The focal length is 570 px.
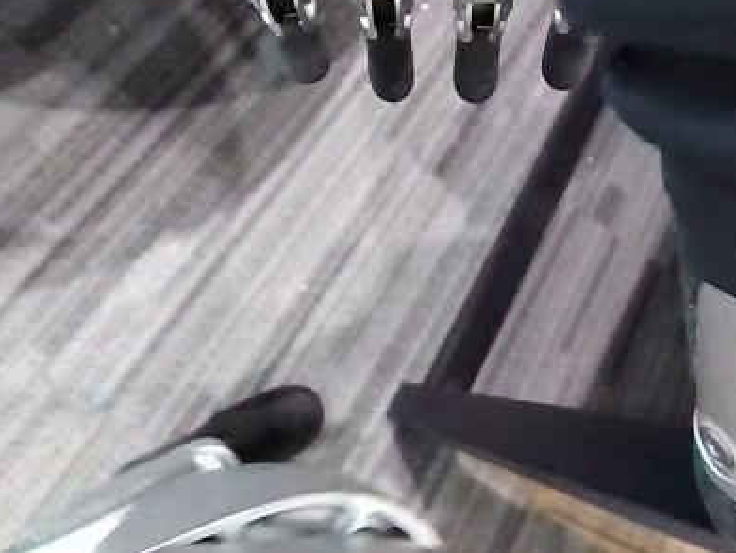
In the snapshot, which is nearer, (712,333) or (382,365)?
(712,333)

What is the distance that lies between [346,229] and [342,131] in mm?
112

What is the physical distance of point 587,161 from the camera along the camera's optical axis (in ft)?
2.190

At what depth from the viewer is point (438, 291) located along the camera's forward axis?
61.4 cm

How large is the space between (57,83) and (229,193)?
18.4 centimetres

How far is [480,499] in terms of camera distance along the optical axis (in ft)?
1.897

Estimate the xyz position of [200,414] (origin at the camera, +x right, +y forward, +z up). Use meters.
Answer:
(-0.147, 0.548, -0.121)

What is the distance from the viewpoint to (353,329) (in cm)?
59.2

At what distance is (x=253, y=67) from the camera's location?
615mm

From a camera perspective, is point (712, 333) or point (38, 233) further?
point (38, 233)

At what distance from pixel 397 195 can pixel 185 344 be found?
0.841 ft

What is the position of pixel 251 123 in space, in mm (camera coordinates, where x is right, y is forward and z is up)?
(-120, 607, 161)

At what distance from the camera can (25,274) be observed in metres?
0.543

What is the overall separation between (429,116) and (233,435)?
0.392 meters

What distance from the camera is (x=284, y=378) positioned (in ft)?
1.865

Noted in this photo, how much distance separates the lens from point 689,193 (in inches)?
2.63

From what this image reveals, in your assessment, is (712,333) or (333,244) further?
(333,244)

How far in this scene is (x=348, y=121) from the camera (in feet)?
2.064

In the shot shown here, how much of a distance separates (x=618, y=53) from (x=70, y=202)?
57.9cm

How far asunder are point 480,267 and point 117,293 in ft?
1.166

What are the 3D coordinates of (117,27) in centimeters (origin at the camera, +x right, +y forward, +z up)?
(-24.7, 59.4, 25.1)
